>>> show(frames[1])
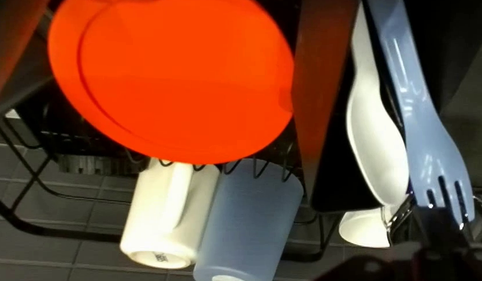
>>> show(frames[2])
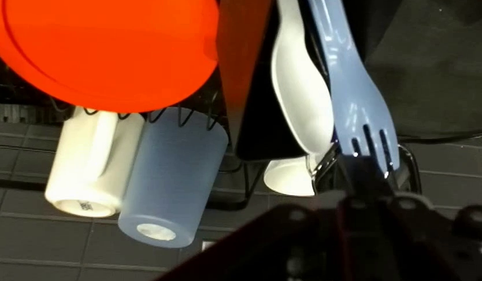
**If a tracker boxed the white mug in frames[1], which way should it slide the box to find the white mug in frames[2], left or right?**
left

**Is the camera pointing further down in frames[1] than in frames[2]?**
no

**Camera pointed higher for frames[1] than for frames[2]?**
yes

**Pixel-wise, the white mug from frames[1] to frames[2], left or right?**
left

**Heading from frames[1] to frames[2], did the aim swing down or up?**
down

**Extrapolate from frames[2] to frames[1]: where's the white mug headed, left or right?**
right

